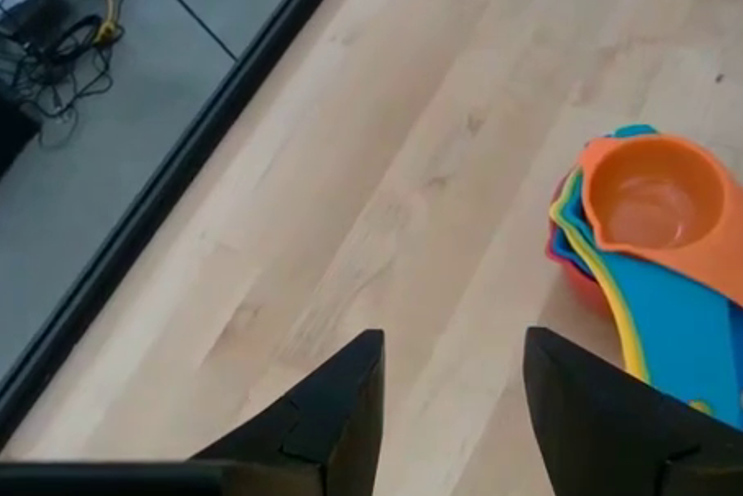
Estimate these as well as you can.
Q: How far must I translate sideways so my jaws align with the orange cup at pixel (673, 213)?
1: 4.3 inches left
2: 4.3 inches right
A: 2
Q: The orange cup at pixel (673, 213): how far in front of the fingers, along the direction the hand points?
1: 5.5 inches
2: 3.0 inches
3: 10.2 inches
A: 1
